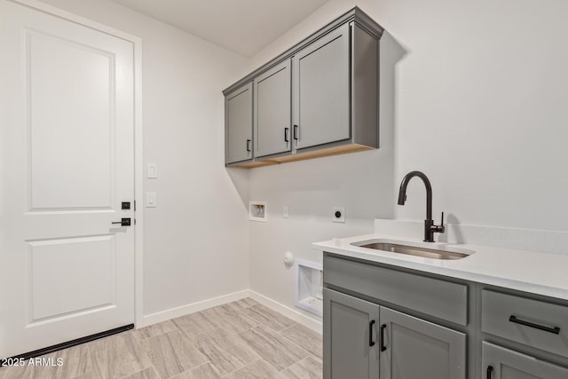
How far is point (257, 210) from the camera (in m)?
2.906
